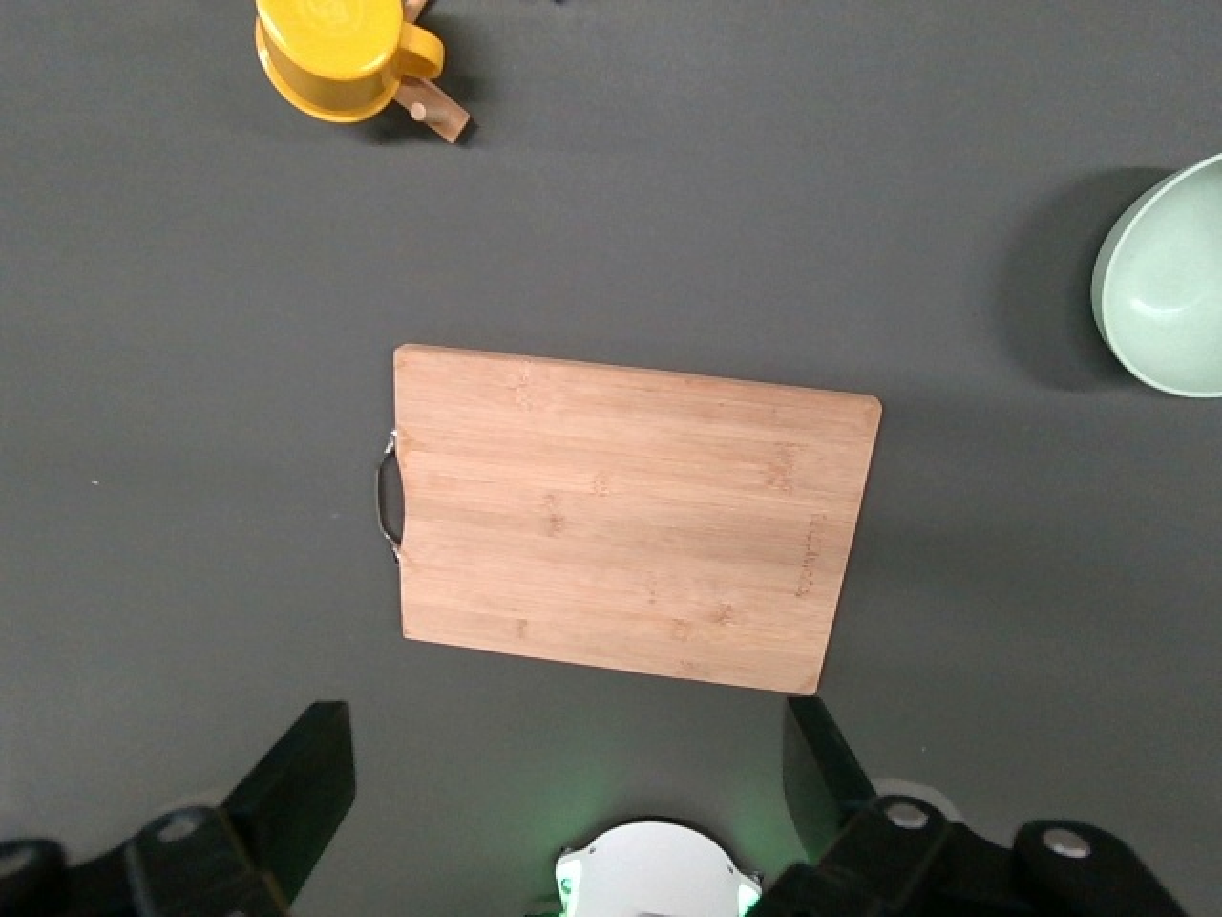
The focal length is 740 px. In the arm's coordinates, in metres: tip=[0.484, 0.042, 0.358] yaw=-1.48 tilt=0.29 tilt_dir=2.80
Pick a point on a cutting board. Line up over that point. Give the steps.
Cutting board: at (629, 518)
Going straight down, the gripper lands at: (664, 380)
Gap right in the picture ≈ -0.025 m
Gap up in the picture ≈ -0.101 m
Picture right, in the arm's axes = (cos(yaw), sin(yaw)) = (cos(-1.48), sin(-1.48)) = (0.091, -0.996)
Picture up, in the arm's axes = (-sin(yaw), cos(yaw)) = (0.996, 0.091)
Move = gap right × picture right + gap up × picture up = -0.025 × (0.091, -0.996) + (-0.101) × (0.996, 0.091) = (-0.103, 0.016) m
New position = tip + move = (0.484, 0.042) + (-0.103, 0.016) = (0.381, 0.058) m
Distance to move = √((-0.103)² + 0.016²) = 0.104 m
Lined up already (within 0.02 m)? 0.104 ≥ 0.02, so no
